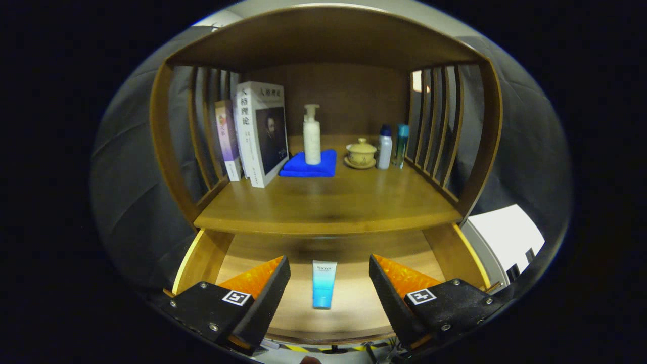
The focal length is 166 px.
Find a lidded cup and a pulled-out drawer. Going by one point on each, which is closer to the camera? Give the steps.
Lidded cup: pixel (361, 153), depth ≈ 40.1 cm
Pulled-out drawer: pixel (202, 255), depth ≈ 22.4 cm
Compare the depths: 22.4 < 40.1
Closer to the camera: pulled-out drawer
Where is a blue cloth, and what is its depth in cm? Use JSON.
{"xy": [307, 169], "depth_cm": 40.2}
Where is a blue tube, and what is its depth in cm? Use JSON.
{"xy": [323, 284], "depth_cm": 25.6}
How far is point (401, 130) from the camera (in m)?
0.393
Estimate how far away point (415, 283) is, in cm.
8.0
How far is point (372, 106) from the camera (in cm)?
44.3
